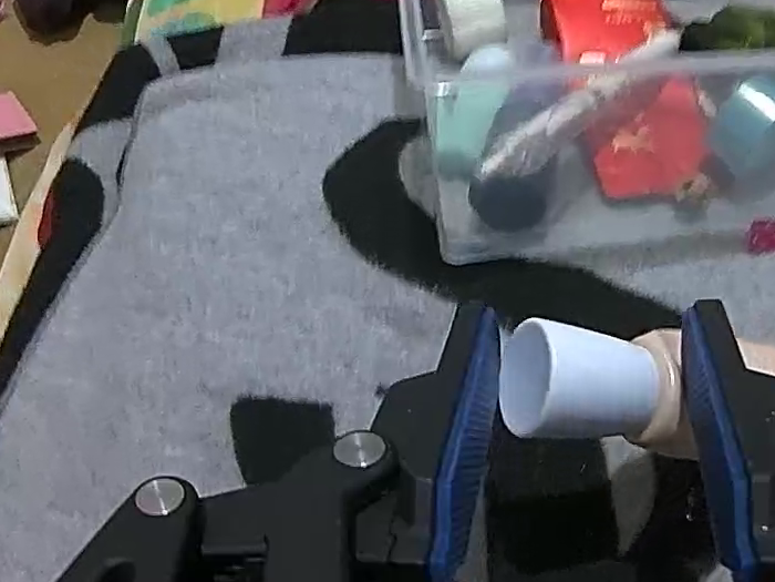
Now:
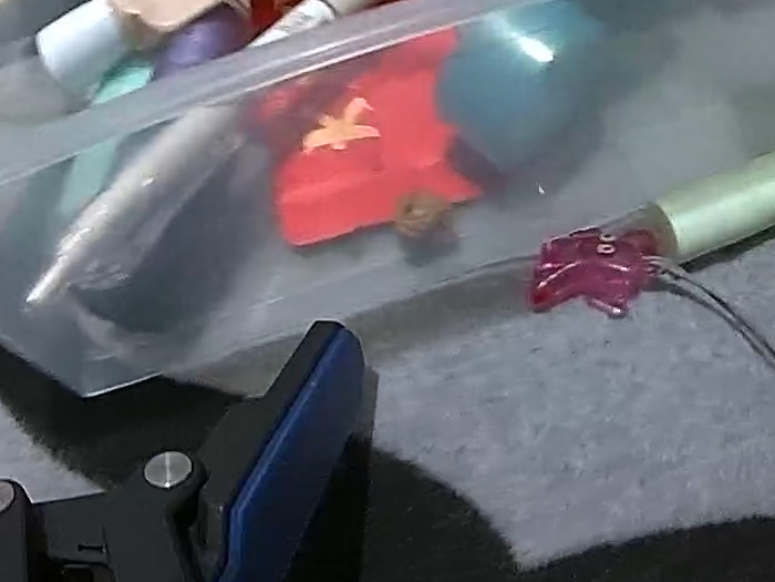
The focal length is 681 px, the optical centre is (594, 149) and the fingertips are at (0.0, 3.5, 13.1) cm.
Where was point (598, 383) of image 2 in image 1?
out of view
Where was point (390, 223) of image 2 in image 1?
[670, 194]
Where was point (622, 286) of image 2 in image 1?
out of view
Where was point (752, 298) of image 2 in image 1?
out of view
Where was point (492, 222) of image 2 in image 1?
[724, 207]
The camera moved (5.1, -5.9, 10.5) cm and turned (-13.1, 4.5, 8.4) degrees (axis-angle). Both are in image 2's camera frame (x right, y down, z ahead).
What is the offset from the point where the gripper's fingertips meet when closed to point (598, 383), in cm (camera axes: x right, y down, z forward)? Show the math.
Match in image 1: out of view, so can't triangulate
Depth ≈ 13.0 cm
Right of the camera = (x - centre x) * depth / focal length = (598 - 594) * 13.0 / 681 = 0.1 cm
Down from the camera = (y - centre y) * depth / focal length = (383 - 149) * 13.0 / 681 = 4.5 cm
Offset = (right, down, depth) - fingertips = (0.1, 4.5, 13.0) - (0.0, 3.5, 13.1) = (0.1, 1.0, -0.1) cm
Between the fingers? maybe
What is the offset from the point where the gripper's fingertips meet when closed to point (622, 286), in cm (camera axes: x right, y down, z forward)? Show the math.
Match in image 1: out of view, so can't triangulate
Depth ≈ 14.2 cm
Right of the camera = (x - centre x) * depth / focal length = (622 - 594) * 14.2 / 681 = 0.6 cm
Down from the camera = (y - centre y) * depth / focal length = (286 - 149) * 14.2 / 681 = 2.9 cm
Offset = (right, down, depth) - fingertips = (0.6, 2.9, 14.2) - (0.0, 3.5, 13.1) = (0.6, -0.6, 1.1) cm
Between the fingers? maybe
